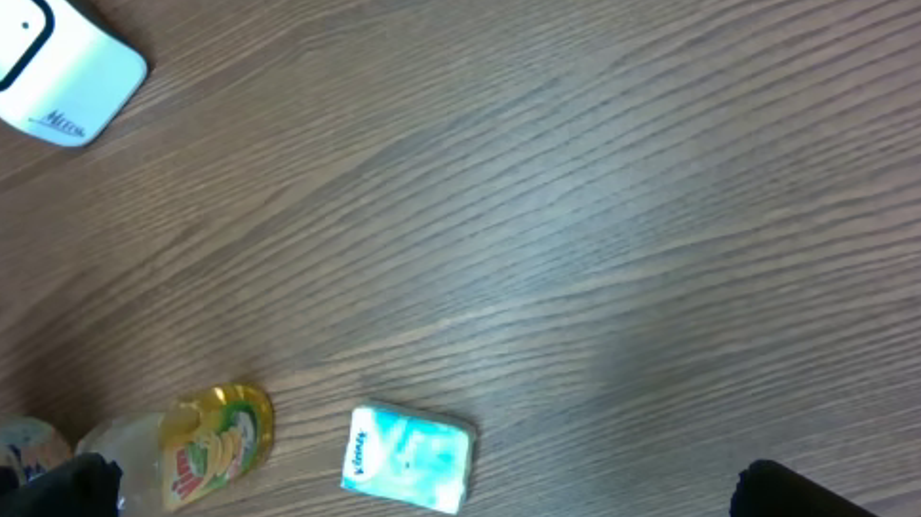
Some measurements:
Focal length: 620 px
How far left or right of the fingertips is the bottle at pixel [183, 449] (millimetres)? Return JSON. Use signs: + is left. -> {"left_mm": 138}
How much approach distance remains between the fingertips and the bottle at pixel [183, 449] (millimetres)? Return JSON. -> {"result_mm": 183}
